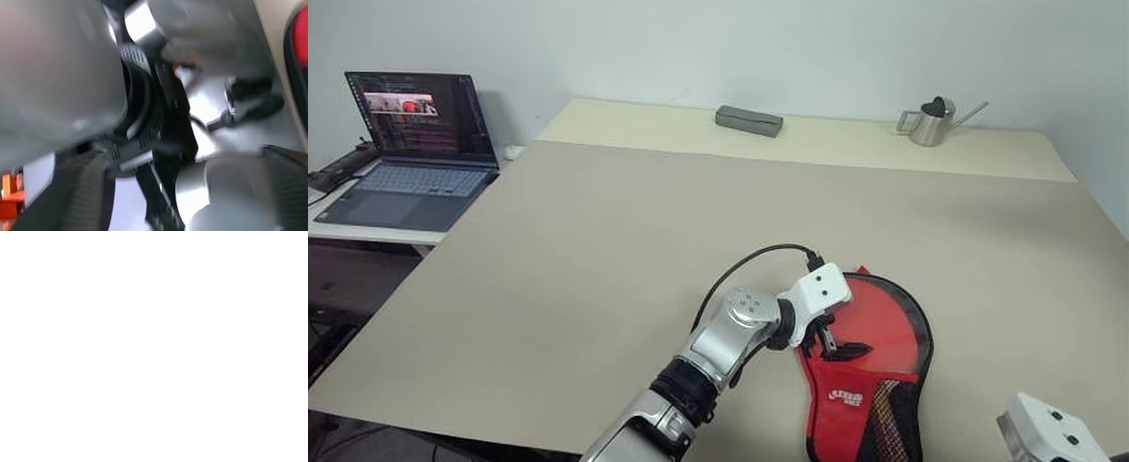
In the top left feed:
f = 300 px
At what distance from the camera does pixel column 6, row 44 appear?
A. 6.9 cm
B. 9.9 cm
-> B
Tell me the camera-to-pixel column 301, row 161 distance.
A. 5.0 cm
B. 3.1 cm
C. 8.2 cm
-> C
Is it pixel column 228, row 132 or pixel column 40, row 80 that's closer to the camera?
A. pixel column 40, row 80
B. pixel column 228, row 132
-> A
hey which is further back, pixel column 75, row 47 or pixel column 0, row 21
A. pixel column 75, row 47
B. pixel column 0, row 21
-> A
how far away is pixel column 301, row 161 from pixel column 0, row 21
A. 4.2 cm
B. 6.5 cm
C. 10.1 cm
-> C
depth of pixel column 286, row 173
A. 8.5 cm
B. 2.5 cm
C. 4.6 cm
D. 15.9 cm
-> A
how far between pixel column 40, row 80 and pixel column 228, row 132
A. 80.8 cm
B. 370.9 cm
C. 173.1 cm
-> A
